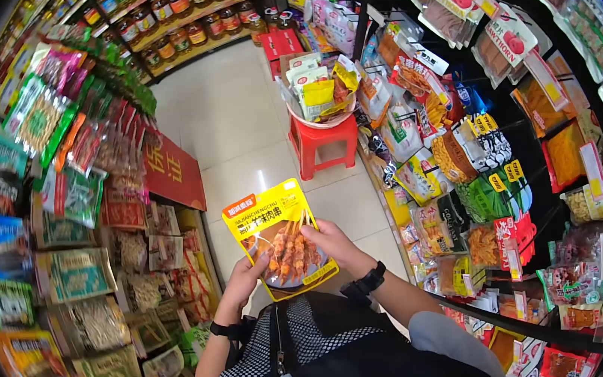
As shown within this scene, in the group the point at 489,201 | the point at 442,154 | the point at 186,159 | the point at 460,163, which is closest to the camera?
the point at 489,201

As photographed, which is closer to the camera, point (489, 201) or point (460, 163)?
point (489, 201)

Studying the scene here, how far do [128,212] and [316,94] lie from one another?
913 millimetres

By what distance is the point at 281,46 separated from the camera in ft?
5.08

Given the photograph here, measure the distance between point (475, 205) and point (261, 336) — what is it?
69.6 centimetres

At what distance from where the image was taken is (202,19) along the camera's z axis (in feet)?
4.91

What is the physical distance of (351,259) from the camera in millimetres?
435

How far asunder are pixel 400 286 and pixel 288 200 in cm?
28.7

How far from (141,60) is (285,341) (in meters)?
2.35

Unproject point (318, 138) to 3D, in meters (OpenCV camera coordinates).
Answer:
(0.084, -0.244, 1.100)

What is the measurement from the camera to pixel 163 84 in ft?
6.26

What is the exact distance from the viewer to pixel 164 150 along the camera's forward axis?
110.8 cm

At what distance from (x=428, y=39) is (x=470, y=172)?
490 millimetres

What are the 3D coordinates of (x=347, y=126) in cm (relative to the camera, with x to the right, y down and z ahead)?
(22.3, -29.9, 108.1)

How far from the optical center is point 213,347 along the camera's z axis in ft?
1.13

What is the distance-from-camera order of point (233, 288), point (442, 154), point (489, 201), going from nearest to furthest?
point (233, 288)
point (489, 201)
point (442, 154)

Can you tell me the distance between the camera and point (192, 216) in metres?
1.27

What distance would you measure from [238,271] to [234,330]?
0.417ft

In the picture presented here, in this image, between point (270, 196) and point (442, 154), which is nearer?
point (270, 196)

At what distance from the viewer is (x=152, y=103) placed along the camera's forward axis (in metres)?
0.86

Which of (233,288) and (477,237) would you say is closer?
(233,288)

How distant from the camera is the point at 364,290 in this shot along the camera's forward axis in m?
0.42

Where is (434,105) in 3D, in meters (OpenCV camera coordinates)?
(0.434, -0.274, 0.633)
